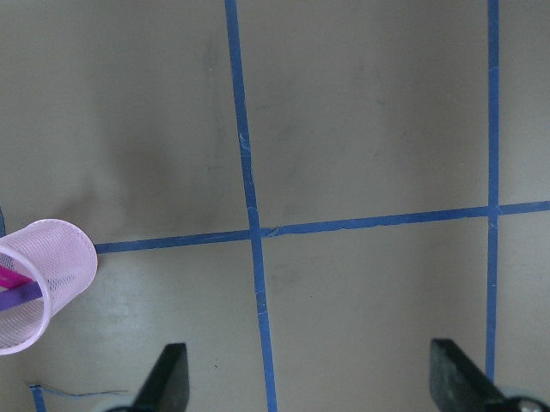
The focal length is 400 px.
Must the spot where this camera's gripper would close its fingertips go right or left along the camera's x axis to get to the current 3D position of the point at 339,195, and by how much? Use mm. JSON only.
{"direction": "right", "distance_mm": 49}

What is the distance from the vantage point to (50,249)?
333 millimetres

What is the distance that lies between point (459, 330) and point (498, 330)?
0.137 feet

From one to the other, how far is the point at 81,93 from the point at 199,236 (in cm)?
17.2

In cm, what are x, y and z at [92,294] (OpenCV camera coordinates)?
(-18.6, 9.0, 40.4)

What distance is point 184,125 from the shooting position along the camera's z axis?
37.5 centimetres

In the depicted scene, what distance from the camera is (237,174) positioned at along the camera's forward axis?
38.5cm

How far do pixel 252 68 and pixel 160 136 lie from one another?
4.22 inches

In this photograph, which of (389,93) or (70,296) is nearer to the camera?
(70,296)

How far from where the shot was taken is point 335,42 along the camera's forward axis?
365 millimetres

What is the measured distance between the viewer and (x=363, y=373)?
0.428m

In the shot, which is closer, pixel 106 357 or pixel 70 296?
pixel 70 296

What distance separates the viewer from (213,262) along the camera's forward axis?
0.401m

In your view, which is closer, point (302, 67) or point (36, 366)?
point (302, 67)

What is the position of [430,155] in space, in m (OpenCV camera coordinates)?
(0.149, -0.049, 0.386)

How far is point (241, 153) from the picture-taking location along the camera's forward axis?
15.01 inches

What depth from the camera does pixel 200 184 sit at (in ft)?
1.265

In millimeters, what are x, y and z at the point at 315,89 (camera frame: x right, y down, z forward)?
(36, -109, 372)

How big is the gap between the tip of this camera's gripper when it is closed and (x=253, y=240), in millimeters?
241

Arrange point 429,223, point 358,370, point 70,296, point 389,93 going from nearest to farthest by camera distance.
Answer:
point 70,296 < point 389,93 < point 429,223 < point 358,370

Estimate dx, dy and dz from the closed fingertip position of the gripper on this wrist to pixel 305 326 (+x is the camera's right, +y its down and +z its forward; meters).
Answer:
(0.018, 0.068, 0.256)

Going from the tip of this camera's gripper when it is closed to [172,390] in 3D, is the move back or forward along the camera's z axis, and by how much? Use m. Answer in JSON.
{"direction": "back", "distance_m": 0.036}

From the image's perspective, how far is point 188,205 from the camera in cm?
38.9

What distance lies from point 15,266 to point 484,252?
1.520 feet

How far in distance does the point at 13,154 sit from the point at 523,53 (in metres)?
0.488

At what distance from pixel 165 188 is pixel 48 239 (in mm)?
108

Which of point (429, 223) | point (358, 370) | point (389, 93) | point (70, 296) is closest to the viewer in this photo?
point (70, 296)
